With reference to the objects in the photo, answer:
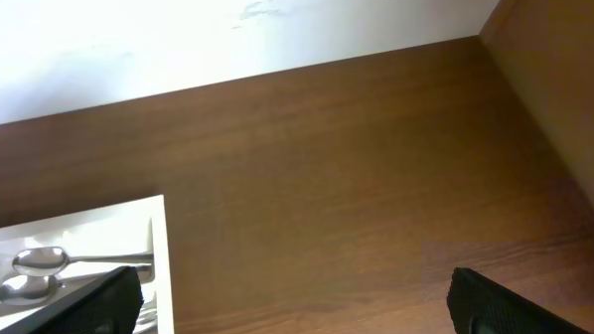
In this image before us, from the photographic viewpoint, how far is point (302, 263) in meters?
0.456

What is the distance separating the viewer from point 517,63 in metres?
0.584

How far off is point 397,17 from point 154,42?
404 millimetres

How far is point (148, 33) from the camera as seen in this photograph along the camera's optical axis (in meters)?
0.465

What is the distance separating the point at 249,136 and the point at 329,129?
13.5 centimetres

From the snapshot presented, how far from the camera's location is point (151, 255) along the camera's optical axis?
45.6 centimetres

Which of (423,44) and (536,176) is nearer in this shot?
(536,176)

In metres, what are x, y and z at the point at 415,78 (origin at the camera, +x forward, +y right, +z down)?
(0.601, 0.221, -0.166)

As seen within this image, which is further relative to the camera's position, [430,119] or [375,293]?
[430,119]

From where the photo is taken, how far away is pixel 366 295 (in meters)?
0.439

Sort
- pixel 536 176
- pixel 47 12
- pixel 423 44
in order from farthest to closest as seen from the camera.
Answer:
pixel 423 44, pixel 536 176, pixel 47 12

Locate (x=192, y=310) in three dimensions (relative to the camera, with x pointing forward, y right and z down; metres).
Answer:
(0.428, -0.140, 0.192)

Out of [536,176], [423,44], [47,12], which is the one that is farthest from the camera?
[423,44]

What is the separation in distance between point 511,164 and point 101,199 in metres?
0.655

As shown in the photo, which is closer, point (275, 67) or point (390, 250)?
point (390, 250)

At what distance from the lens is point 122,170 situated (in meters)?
0.516

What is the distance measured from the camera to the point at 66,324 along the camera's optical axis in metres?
0.065

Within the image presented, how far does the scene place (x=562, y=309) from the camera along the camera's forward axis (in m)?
0.435

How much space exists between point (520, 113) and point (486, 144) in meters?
0.100

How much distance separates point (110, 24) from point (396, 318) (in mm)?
558

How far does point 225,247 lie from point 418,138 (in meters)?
0.357

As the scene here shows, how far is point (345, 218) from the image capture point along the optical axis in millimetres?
485

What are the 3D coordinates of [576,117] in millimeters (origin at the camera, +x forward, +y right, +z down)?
(496, 428, -75)
